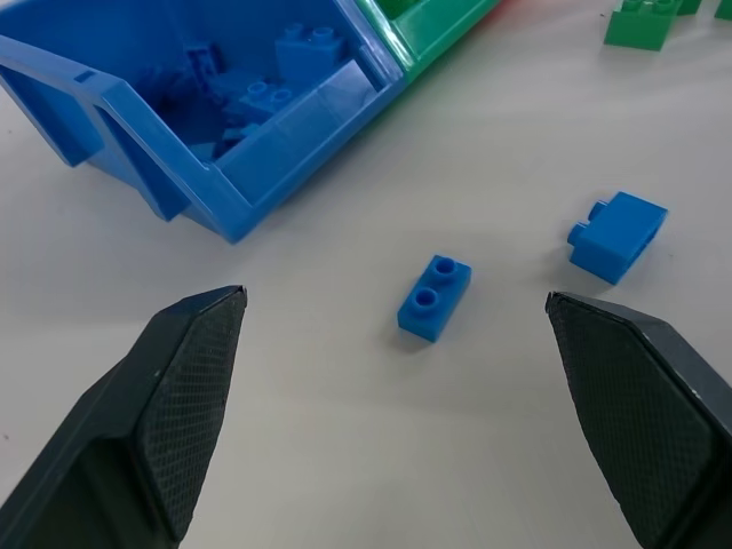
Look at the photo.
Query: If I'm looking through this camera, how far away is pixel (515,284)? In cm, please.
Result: Roughly 17.2cm.
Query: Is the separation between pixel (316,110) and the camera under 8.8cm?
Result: no
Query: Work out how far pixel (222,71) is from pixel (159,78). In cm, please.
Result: 3.9cm or so.
